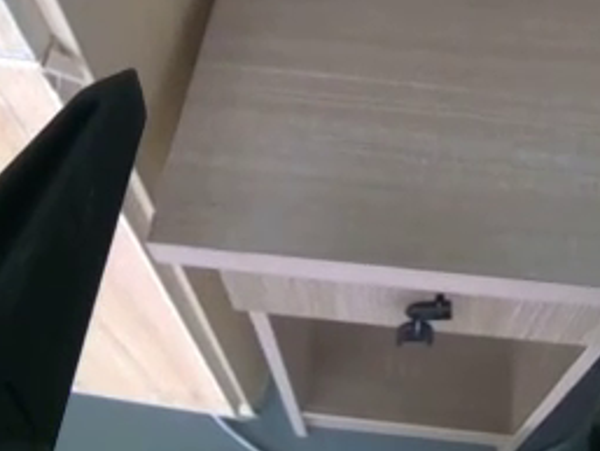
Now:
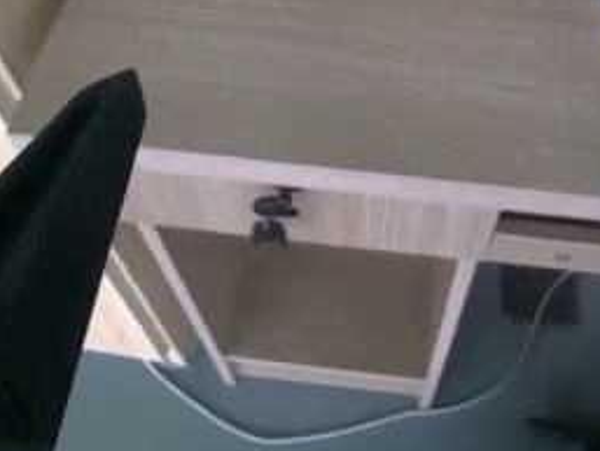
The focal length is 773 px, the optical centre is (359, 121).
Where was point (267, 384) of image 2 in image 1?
[339, 435]
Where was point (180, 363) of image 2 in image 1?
[250, 415]
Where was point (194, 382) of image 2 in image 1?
[264, 433]
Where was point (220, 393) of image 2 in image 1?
[290, 445]
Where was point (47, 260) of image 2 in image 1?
on the gripper
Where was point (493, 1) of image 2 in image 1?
out of view
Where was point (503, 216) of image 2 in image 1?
out of view
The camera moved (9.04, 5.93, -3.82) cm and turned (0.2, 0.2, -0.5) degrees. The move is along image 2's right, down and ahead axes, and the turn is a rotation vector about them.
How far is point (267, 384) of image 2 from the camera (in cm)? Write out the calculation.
In image 1: (339, 435)
Lens distortion: small
Without the rotation = (339, 435) rotated by (-0.2, -0.2, 0.5) degrees = (334, 438)
Parallax in x = 334 - 267 = 67 px
Pixels from centre = 334 - 359 = -25 px
Depth = (focal length * move right - pixels from centre * move ahead) / parallax = (773 * 9.04 - (-25) * (-3.82)) / 67 = (6987.92 - 95.5) / 67 = 6892.42 / 67 = 102.9 cm
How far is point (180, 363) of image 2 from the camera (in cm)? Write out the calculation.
In image 1: (250, 415)
Lens distortion: small
Without the rotation = (250, 415) rotated by (-0.2, -0.2, 0.5) degrees = (245, 417)
Parallax in x = 245 - 180 = 65 px
Pixels from centre = 245 - 359 = -114 px
Depth = (focal length * move right - pixels from centre * move ahead) / parallax = (773 * 9.04 - (-114) * (-3.82)) / 65 = (6987.92 - 435.48) / 65 = 6552.44 / 65 = 100.8 cm
